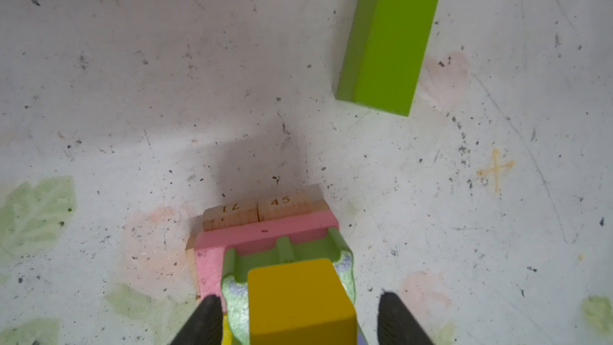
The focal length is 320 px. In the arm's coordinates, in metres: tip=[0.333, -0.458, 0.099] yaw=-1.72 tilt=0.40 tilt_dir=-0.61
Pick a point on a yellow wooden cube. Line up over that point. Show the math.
Yellow wooden cube: at (302, 331)
Going straight down, the gripper lands at: (299, 317)
Offset right in the image ~ -0.002 m
Offset up in the image ~ 0.004 m
Image right, in the arm's axes = (cos(yaw), sin(yaw)) = (cos(-1.72), sin(-1.72)) = (-0.149, -0.989)
Image up, in the arm's axes = (-sin(yaw), cos(yaw)) = (0.989, -0.149)
Move = offset right * image right + offset up * image up = -0.002 * (-0.149, -0.989) + 0.004 * (0.989, -0.149) = (0.004, 0.001) m
New position = tip + move = (0.333, -0.458) + (0.004, 0.001) = (0.337, -0.457) m
Distance to move = sqrt(0.004**2 + 0.001**2) = 0.004 m
Lined up before the move (within 0.02 m)? 0.004 < 0.02, so yes
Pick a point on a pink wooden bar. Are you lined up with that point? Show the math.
Pink wooden bar: at (267, 235)
Going straight down, the gripper lands at: (299, 317)
Offset right in the image ~ -0.006 m
Offset up in the image ~ 0.008 m
Image right, in the arm's axes = (cos(yaw), sin(yaw)) = (cos(-1.72), sin(-1.72)) = (-0.149, -0.989)
Image up, in the arm's axes = (-sin(yaw), cos(yaw)) = (0.989, -0.149)
Move = offset right * image right + offset up * image up = -0.006 * (-0.149, -0.989) + 0.008 * (0.989, -0.149) = (0.009, 0.005) m
New position = tip + move = (0.333, -0.458) + (0.009, 0.005) = (0.342, -0.453) m
Distance to move = sqrt(0.009**2 + 0.005**2) = 0.010 m
Lined up (within 0.02 m)? 0.010 < 0.02, so yes
